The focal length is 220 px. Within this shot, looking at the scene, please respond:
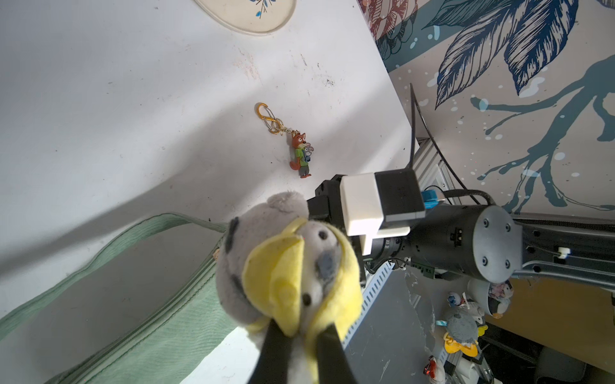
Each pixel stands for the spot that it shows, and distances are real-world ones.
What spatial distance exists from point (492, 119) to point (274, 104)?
527mm

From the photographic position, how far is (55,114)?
24.1 cm

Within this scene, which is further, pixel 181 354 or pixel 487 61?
pixel 487 61

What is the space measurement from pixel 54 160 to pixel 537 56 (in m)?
0.772

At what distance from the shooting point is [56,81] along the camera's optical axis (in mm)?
242

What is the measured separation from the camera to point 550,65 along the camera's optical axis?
407 millimetres

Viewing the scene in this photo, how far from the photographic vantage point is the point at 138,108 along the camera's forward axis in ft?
0.919

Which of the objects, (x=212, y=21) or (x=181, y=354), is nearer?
(x=181, y=354)

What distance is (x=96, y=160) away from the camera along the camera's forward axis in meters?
0.257

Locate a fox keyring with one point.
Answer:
[300, 152]

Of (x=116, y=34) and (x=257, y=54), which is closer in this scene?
(x=116, y=34)

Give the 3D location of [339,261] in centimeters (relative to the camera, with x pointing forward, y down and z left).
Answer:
(8.8, 2.8, -1.5)

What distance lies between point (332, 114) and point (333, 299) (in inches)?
16.30

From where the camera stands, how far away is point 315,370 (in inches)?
2.84

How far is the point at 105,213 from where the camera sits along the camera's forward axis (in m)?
0.260

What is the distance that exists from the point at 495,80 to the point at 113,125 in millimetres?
705

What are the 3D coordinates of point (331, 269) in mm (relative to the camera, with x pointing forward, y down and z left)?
(84, 30, -11)

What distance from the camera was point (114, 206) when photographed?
26.5cm
